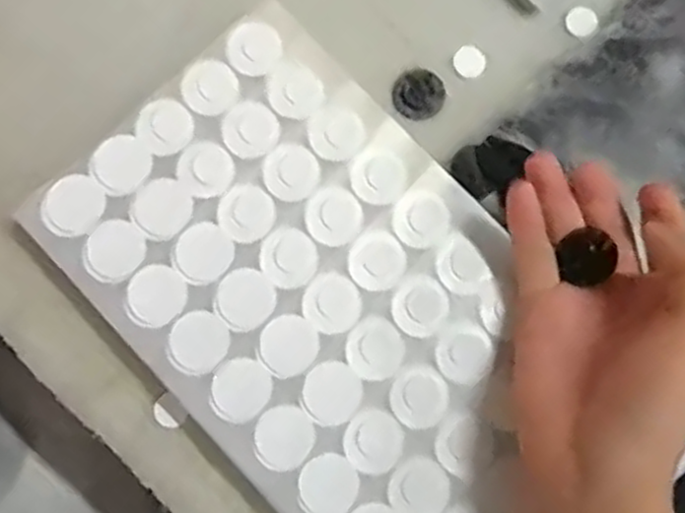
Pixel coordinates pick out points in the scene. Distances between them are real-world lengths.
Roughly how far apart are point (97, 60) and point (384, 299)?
19.7cm

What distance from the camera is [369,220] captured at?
362 millimetres

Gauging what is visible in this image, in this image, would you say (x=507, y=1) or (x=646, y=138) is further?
(x=507, y=1)

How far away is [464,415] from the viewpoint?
34.8cm

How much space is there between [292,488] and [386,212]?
133mm

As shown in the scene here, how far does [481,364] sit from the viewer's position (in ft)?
1.15

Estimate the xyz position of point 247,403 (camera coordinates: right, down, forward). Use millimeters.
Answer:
(-43, 66, 348)

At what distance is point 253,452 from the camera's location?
1.132 ft

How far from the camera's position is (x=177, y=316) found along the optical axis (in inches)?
13.81

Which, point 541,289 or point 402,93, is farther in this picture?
point 402,93

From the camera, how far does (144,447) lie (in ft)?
1.20

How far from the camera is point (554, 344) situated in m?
0.33

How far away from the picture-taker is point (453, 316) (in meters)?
0.35

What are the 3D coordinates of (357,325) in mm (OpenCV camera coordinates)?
(7, 32, 355)

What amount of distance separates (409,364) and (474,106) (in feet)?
0.45

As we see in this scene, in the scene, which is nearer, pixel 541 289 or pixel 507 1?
pixel 541 289

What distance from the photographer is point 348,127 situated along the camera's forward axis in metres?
0.37

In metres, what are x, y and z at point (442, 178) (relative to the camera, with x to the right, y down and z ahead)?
(0.047, -0.037, 0.365)

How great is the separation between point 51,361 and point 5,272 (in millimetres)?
50

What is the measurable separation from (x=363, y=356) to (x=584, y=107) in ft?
0.52

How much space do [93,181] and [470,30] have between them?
20.6 centimetres
